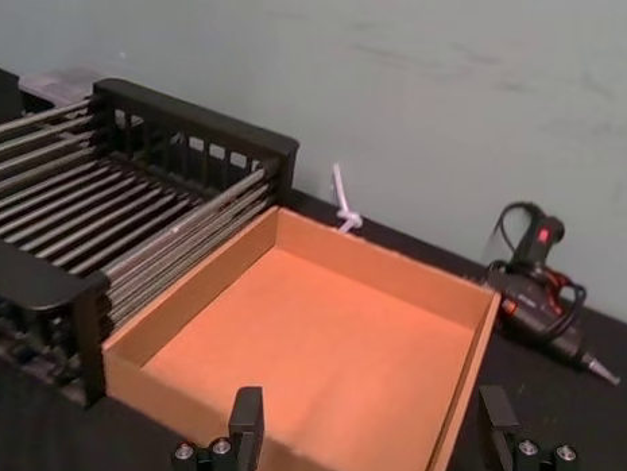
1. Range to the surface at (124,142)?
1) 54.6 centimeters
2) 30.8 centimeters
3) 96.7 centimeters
1) 54.6 centimeters
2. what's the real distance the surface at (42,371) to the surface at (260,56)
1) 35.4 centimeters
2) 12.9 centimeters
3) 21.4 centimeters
1) 35.4 centimeters
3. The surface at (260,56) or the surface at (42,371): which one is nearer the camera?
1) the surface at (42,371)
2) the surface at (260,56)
1) the surface at (42,371)
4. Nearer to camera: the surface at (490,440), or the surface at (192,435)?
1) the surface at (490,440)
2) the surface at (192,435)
1) the surface at (490,440)
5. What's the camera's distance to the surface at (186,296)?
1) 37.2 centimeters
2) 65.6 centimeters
1) 37.2 centimeters
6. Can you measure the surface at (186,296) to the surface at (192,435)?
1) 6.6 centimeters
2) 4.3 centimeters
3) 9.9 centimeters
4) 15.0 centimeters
3) 9.9 centimeters
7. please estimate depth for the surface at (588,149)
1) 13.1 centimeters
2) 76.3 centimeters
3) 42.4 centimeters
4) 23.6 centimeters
3) 42.4 centimeters
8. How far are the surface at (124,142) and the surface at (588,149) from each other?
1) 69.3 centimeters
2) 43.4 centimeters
2) 43.4 centimeters
